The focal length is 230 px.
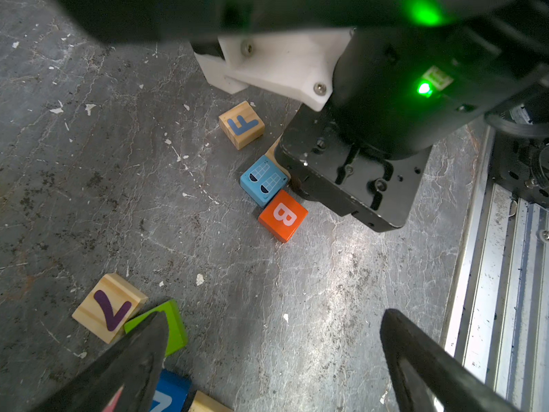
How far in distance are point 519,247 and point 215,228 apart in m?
0.29

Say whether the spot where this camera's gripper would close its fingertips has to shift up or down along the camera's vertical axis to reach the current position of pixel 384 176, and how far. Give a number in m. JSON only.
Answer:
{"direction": "up", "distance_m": 0.060}

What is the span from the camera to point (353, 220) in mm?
208

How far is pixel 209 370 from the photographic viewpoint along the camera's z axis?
0.540 feet

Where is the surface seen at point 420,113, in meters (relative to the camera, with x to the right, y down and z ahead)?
(0.051, -0.030, 0.079)

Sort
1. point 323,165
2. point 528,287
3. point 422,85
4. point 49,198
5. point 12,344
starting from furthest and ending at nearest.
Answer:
point 528,287 > point 49,198 > point 12,344 > point 323,165 > point 422,85

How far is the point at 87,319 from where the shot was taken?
14.9 cm

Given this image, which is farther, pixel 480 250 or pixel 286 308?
pixel 480 250

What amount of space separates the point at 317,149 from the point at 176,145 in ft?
0.48

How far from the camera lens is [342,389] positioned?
0.17 metres

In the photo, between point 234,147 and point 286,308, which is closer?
point 286,308

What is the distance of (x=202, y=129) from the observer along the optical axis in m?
0.21

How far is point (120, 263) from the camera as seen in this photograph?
0.17 meters

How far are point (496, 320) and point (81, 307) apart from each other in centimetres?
32.4

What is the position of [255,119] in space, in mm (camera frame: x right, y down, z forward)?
(-17, -72, 202)

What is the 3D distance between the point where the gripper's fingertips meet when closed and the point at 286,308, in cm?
9.0

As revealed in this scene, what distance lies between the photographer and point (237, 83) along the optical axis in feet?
0.44

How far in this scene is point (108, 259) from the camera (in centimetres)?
17.2

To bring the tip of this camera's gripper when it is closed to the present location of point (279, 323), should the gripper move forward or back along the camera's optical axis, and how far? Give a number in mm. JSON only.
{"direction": "forward", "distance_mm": 82}

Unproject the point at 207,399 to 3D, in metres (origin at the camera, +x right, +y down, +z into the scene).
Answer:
(-0.044, 0.118, 0.155)

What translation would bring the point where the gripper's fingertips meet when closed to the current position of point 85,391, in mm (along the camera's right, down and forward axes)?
(-48, -3, -38)

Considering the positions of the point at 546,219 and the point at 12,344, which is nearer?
the point at 12,344

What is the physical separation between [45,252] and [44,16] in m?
0.21

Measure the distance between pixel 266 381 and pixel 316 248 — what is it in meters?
0.10

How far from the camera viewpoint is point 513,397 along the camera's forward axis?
0.623ft

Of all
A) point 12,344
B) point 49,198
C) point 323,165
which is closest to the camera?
point 323,165

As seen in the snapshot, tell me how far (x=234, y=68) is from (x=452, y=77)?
9.9 cm
